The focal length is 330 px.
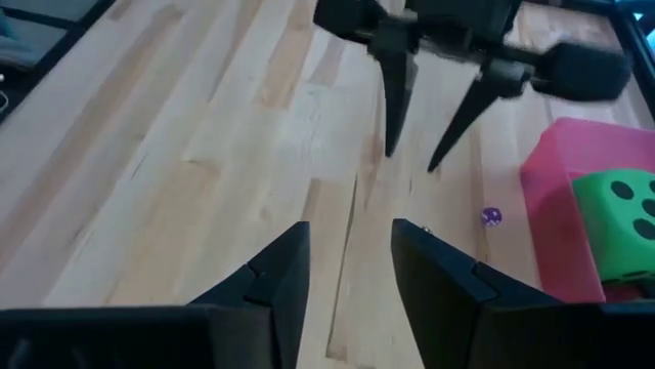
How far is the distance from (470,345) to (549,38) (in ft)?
1.916

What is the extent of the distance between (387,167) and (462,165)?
3.24 inches

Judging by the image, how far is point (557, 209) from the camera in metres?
0.286

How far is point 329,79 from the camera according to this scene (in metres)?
0.406

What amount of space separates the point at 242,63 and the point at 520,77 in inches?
12.40

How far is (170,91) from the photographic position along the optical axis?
375 millimetres

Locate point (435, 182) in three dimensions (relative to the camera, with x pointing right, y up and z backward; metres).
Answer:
(0.113, 0.001, -0.342)

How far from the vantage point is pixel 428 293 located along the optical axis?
78 millimetres

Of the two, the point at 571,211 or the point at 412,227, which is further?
the point at 571,211

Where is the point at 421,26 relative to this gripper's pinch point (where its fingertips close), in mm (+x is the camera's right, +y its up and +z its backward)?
(50, 119, -102)

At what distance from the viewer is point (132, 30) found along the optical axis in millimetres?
423

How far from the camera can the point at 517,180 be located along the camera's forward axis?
35.2 centimetres

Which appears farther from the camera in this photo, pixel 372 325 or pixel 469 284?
pixel 372 325

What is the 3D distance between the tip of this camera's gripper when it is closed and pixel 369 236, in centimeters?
20.1

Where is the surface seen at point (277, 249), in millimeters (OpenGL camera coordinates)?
(-12, -16, -83)

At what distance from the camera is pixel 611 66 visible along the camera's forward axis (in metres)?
0.176

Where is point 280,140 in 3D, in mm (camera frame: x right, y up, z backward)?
(-47, 45, -352)

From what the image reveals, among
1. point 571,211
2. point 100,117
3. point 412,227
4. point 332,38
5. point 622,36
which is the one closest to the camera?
point 412,227

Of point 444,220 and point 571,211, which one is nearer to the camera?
point 571,211

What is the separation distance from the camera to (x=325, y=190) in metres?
0.327

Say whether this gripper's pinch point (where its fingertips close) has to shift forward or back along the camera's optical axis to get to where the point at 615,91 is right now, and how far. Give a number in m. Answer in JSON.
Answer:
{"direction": "forward", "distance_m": 0.067}

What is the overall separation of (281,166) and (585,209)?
0.262m

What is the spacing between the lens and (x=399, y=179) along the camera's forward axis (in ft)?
1.115

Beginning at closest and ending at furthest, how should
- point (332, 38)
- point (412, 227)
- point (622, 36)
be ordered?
1. point (412, 227)
2. point (332, 38)
3. point (622, 36)

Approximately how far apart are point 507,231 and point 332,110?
0.220 m

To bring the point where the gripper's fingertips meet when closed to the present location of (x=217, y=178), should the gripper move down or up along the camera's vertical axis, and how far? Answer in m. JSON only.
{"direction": "up", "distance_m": 0.024}

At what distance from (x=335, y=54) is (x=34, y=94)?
0.341m
